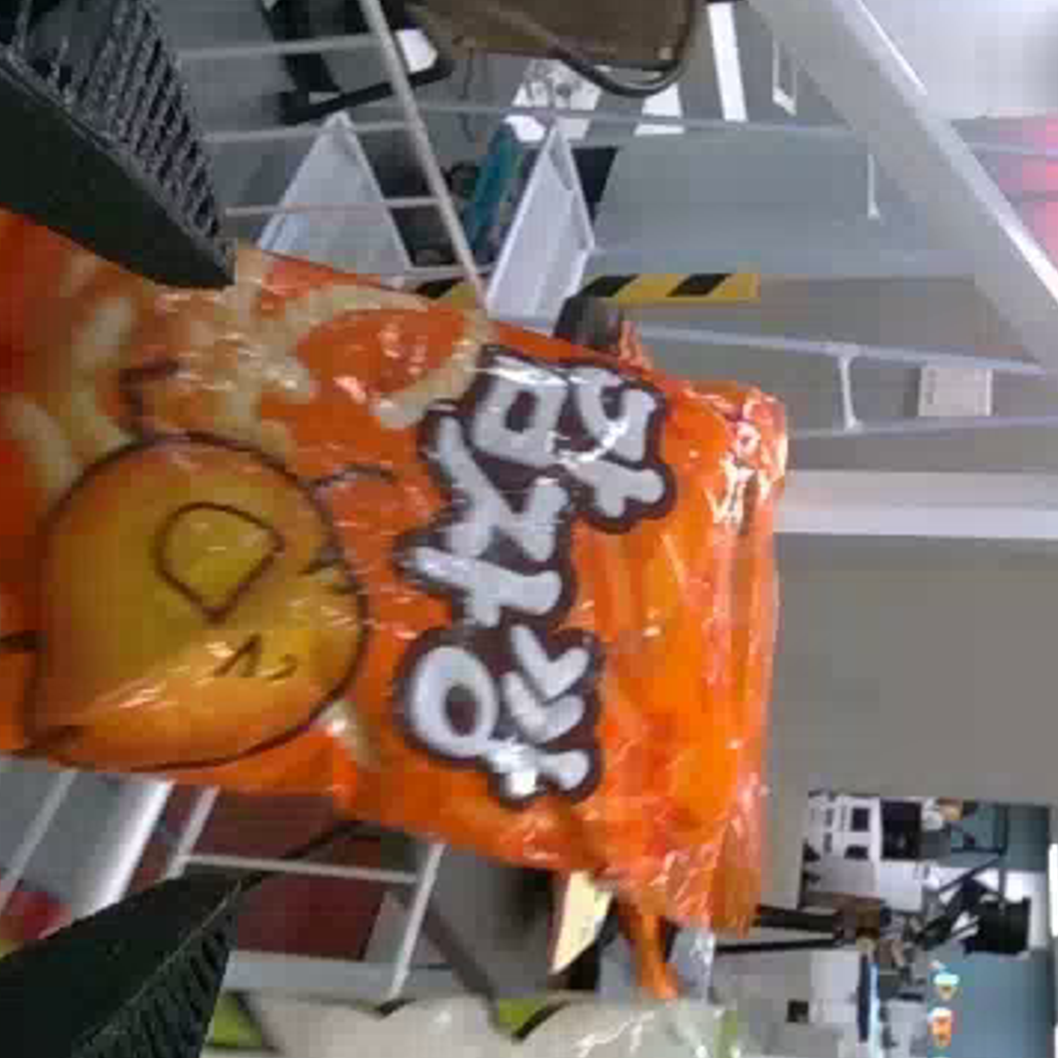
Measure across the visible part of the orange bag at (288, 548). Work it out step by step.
Real size ≈ 13.4 cm
Endpoints: (248, 789), (336, 273)
Size in the image = √((336 − 248)² + (789 − 273)²) = 523 px
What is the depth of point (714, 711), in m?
0.311
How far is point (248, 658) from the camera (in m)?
0.262
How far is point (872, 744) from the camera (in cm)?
216.8
